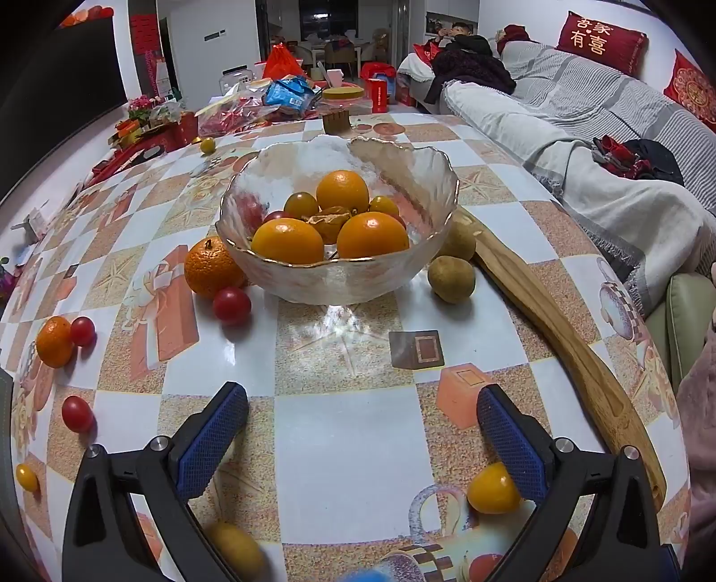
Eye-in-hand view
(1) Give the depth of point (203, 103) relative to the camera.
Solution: It's roughly 205.4 cm from the lens.
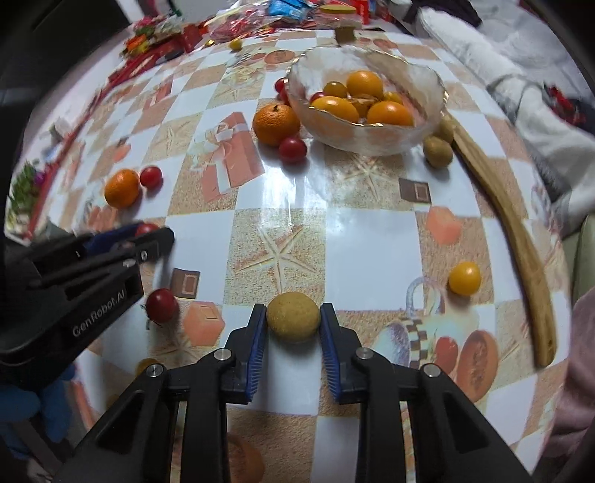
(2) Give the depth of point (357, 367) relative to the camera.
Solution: It's roughly 6.9 cm from the lens.
